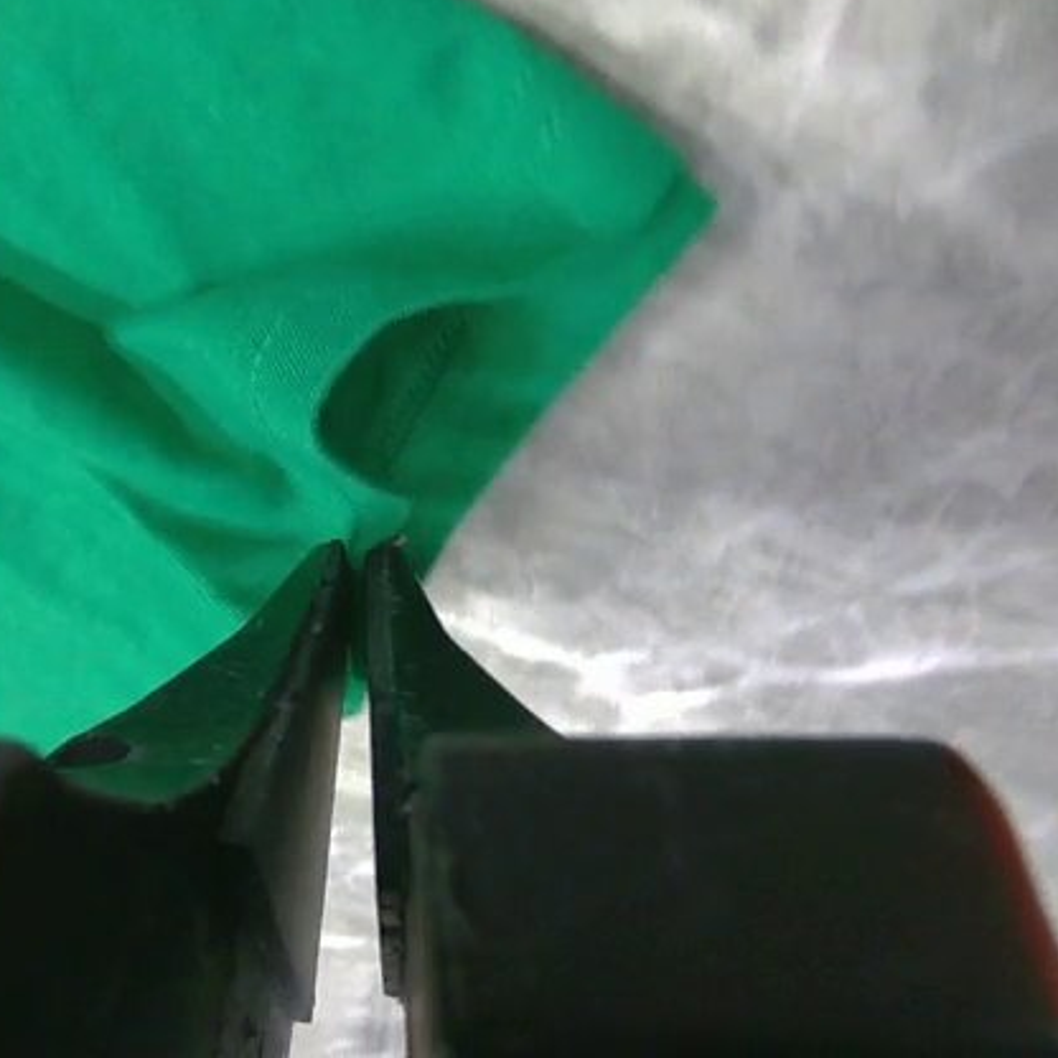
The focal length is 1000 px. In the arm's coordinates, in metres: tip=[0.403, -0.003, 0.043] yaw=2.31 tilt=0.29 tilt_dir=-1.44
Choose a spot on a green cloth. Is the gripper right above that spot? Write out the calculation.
Green cloth: at (62, 242)
Going straight down, the gripper lands at: (384, 489)
Gap right in the image ≈ -0.054 m
Gap up in the image ≈ 0.033 m
Image right, in the arm's axes = (cos(yaw), sin(yaw)) = (cos(2.31), sin(2.31)) = (-0.674, 0.739)
Image up, in the arm's axes = (-sin(yaw), cos(yaw)) = (-0.739, -0.674)
Move = gap right × image right + gap up × image up = -0.054 × (-0.674, 0.739) + 0.033 × (-0.739, -0.674) = (0.012, -0.062) m
New position = tip + move = (0.403, -0.003) + (0.012, -0.062) = (0.415, -0.065) m
Distance to move = √(0.012² + (-0.062)²) = 0.063 m
Lined up (within 0.02 m)? 0.063 ≥ 0.02, so no
